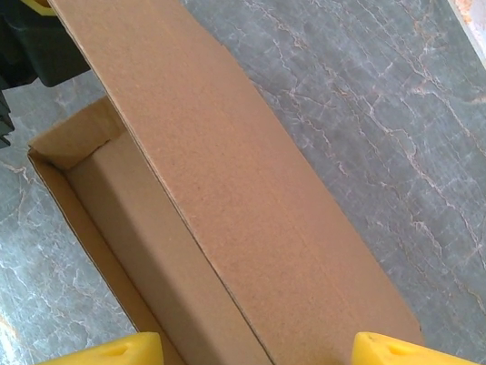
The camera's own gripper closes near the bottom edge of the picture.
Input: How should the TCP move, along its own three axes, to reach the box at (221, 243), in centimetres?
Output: You'd move 0.9 centimetres left, 2.7 centimetres up and 0.9 centimetres forward.
